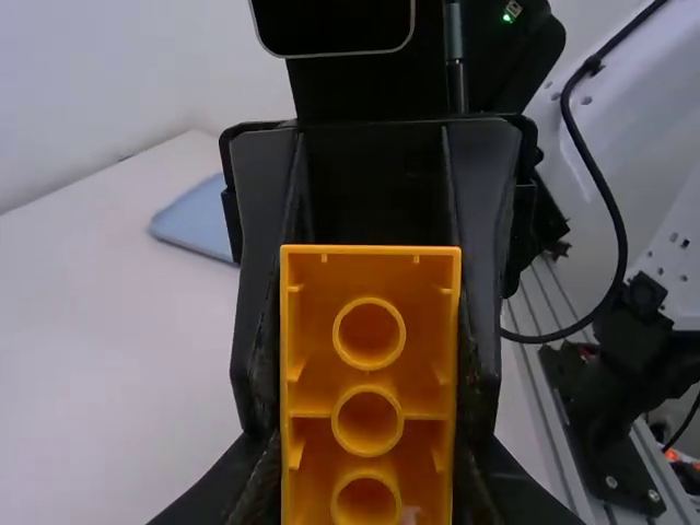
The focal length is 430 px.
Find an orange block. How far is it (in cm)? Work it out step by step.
Location: (368, 314)
Opposite edges: (281, 385), (455, 385)
Size in pixels = 455 − 281 = 174 px
Physical size ≈ 3.0 cm
Distance from the camera = focal length × physical size ÷ size in pixels = 430 × 3.0 ÷ 174 = 7.4 cm
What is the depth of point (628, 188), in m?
0.839
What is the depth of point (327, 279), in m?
0.075
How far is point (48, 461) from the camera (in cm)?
29.9
